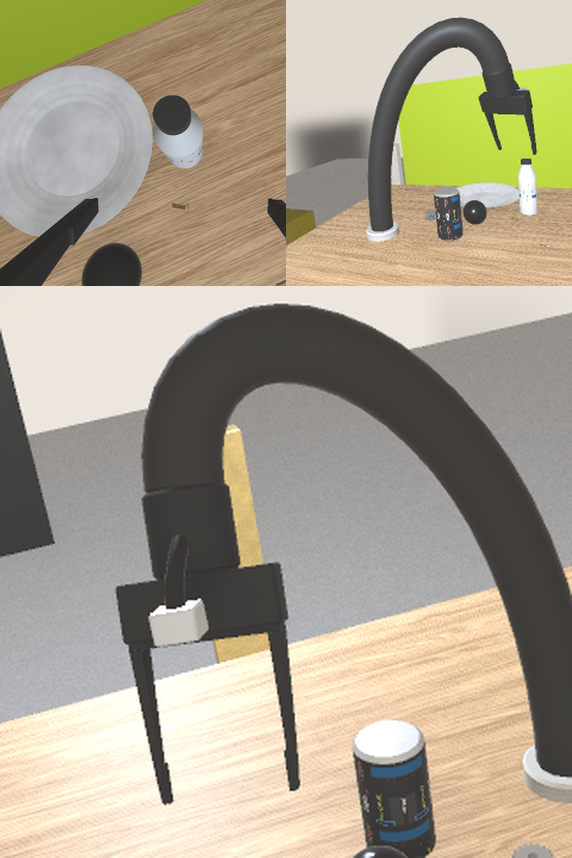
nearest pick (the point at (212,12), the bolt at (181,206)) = bolt at (181,206)
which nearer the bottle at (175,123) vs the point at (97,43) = bottle at (175,123)
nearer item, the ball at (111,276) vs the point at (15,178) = ball at (111,276)
